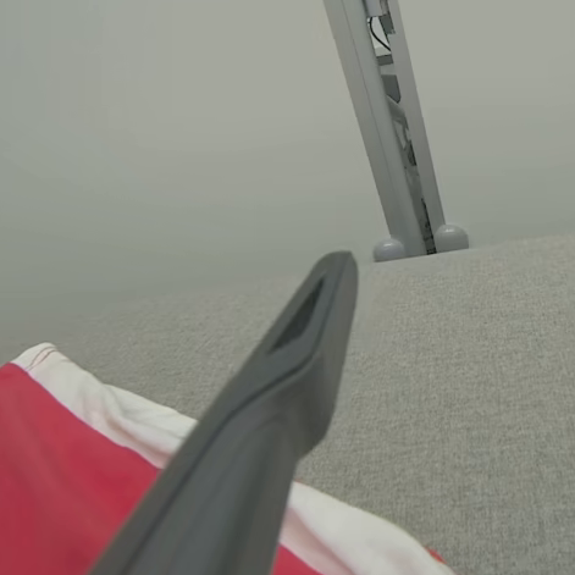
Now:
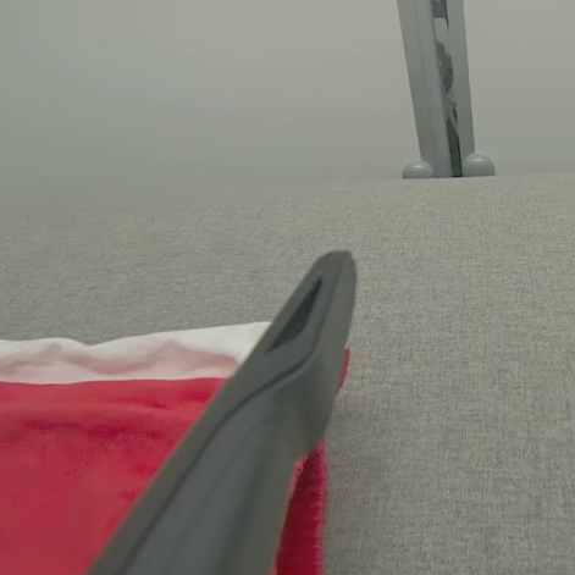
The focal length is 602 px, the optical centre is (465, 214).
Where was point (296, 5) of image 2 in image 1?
[243, 94]
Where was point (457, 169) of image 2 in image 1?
[429, 242]
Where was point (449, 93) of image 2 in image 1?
[411, 164]
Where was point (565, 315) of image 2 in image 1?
[533, 407]
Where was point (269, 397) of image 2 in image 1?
on the gripper
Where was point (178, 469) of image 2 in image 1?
on the gripper
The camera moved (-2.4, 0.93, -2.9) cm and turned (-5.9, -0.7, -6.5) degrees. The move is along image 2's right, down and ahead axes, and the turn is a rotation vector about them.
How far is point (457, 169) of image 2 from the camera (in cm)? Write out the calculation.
Same point in image 1: (429, 242)
Lens distortion: small
Without the rotation = (429, 242) rotated by (5.9, 0.7, 6.5) degrees = (437, 176)
Shift in x = 437 - 457 = -20 px
Pixels from centre = 437 - 465 = -28 px
Depth = (focal length · move right - pixels from centre · move ahead) / shift = (602 · (-2.4) - (-28) · (-2.9)) / (-20) = (-1444.8 - 81.2) / (-20) = -1526 / (-20) = 76.3 cm
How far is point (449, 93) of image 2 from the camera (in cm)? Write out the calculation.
Same point in image 1: (411, 164)
Lens distortion: small
Without the rotation = (411, 164) rotated by (5.9, 0.7, 6.5) degrees = (427, 96)
Shift in x = 427 - 449 = -22 px
Pixels from centre = 427 - 465 = -38 px
Depth = (focal length · move right - pixels from centre · move ahead) / shift = (602 · (-2.4) - (-38) · (-2.9)) / (-22) = (-1444.8 - 110.2) / (-22) = -1555 / (-22) = 70.7 cm
